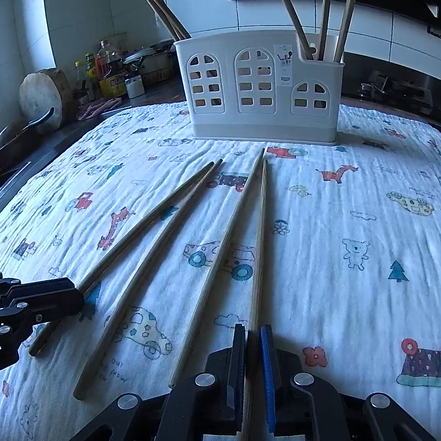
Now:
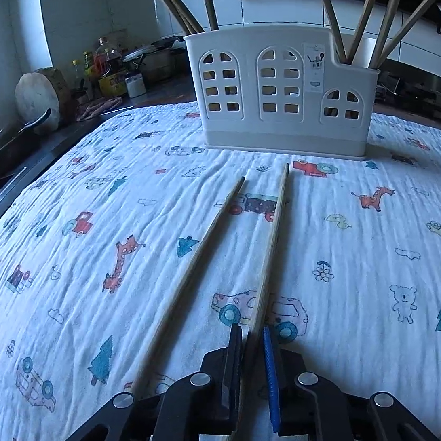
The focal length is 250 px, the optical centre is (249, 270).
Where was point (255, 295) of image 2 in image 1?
[219, 244]
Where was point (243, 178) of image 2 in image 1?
[221, 160]
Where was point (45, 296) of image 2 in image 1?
[47, 259]
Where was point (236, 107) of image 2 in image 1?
[219, 102]
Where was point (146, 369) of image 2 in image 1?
[125, 303]
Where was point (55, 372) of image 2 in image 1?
hidden
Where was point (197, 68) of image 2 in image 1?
[185, 69]
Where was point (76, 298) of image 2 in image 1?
[74, 257]
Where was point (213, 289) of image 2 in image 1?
[185, 241]
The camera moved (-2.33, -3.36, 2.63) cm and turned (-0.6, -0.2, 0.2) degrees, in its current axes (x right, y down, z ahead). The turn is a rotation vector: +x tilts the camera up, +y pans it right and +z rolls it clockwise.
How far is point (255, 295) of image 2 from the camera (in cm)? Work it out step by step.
In image 1: (219, 244)
Lens distortion: small
Corrected for the turn = (219, 244) rotated by (0.6, 0.2, -0.2) degrees = (220, 241)
Disparity in y = 241 - 295 = -54 px
Pixels from centre = 241 - 270 = -29 px
Depth = (focal length * move down - pixels from centre * move ahead) / disparity = (250 * (-3.36) - (-29) * 2.63) / (-54) = (-840 - (-76.27)) / (-54) = -763.73 / (-54) = 14.1 cm
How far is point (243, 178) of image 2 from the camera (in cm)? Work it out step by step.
In image 1: (221, 160)
Lens distortion: too large to triangulate
Depth by eye: about 21.0 cm
